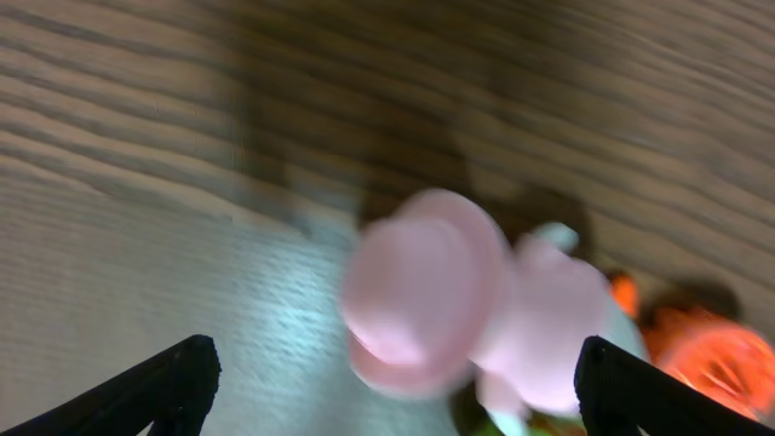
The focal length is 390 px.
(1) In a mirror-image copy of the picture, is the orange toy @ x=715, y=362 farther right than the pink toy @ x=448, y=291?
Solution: No.
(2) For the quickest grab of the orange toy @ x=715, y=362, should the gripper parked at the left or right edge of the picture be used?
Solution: Right.
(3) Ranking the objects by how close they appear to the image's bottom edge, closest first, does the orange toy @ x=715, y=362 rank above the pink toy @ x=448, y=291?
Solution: Yes.
